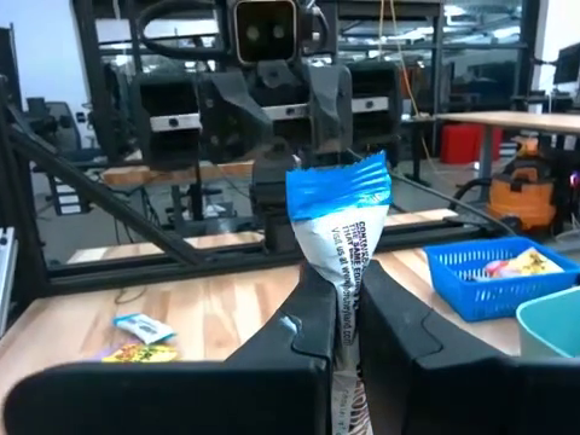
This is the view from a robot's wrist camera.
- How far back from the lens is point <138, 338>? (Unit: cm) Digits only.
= 45.5
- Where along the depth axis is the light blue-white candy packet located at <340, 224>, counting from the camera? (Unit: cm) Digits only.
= 9.7
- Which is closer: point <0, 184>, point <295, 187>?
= point <295, 187>
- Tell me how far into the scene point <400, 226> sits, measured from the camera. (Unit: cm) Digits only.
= 72.0
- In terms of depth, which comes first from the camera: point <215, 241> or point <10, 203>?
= point <10, 203>
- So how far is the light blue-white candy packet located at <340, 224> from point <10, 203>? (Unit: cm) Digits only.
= 56.8
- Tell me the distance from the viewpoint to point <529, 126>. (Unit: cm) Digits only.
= 240.9
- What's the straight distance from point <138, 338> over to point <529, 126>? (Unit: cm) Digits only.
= 268.7
